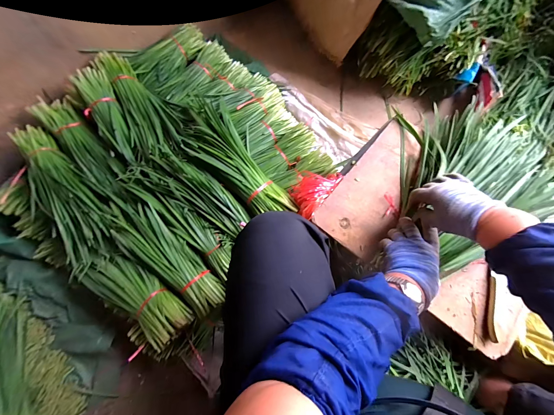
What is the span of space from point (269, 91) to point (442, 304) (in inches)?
28.26

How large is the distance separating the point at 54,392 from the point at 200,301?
49.9 cm

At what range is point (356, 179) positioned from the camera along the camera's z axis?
0.58m

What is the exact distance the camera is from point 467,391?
1.936ft

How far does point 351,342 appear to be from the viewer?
26.1 centimetres

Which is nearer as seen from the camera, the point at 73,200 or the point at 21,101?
the point at 73,200

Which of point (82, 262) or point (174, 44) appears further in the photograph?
point (174, 44)

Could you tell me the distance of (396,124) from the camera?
0.61 meters

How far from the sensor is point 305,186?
1.925 feet

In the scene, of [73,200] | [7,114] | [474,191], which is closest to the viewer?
[474,191]

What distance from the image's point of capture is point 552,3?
87.6 cm

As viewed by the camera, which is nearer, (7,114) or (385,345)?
(385,345)

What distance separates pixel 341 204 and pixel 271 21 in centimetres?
97.4

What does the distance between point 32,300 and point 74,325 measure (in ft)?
0.44

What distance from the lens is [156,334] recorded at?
20.87 inches

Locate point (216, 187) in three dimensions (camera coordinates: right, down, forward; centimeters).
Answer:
(-15.2, -5.0, 62.7)

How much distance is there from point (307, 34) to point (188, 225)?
2.748 feet

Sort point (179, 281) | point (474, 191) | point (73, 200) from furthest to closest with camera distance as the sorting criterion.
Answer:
1. point (73, 200)
2. point (179, 281)
3. point (474, 191)

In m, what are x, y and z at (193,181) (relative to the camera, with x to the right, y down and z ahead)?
(-0.211, -0.066, 0.623)

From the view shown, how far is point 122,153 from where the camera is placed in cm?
66.5

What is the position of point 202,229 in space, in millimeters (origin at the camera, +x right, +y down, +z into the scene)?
(-188, 55, 628)

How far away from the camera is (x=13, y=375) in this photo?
1.975 ft

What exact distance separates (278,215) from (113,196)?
0.53m
